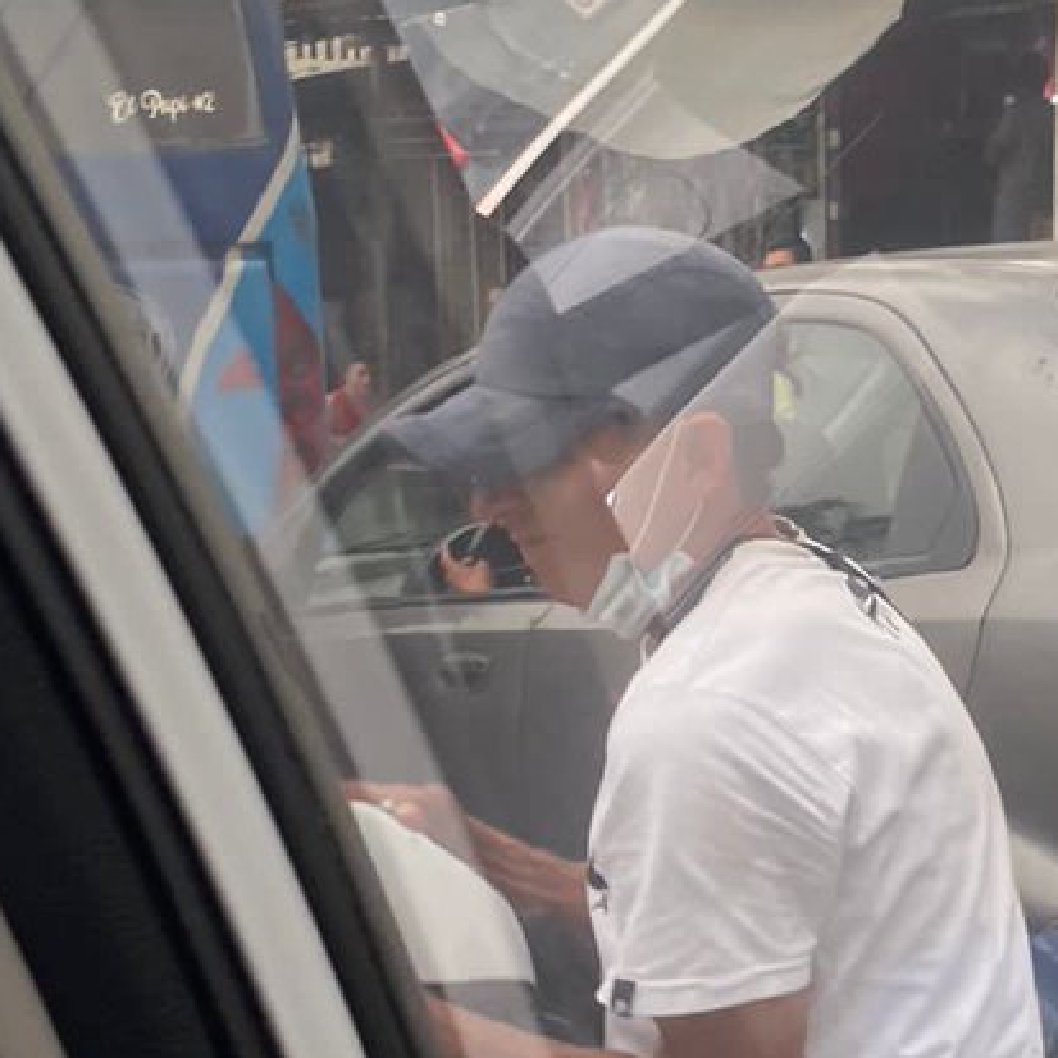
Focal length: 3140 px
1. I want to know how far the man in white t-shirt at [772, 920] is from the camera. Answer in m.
2.05 m
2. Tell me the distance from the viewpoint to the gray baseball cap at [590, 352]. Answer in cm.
200 cm
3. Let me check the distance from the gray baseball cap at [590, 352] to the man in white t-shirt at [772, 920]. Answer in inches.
15 in
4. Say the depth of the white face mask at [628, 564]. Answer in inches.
81 in
